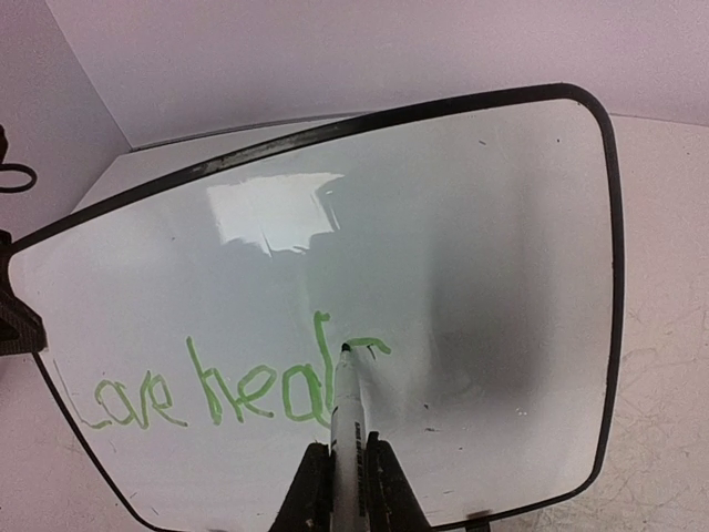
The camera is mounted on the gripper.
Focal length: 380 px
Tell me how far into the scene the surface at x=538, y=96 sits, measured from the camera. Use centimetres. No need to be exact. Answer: 11 centimetres.
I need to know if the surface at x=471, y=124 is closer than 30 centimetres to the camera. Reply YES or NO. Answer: YES.
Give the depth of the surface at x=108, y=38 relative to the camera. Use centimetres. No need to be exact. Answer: 53 centimetres.
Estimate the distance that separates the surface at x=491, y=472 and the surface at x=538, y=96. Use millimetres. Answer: 165 millimetres.
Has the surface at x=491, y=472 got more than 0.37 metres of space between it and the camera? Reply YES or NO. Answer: NO.
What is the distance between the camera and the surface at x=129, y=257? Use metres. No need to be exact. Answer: 0.14 metres.
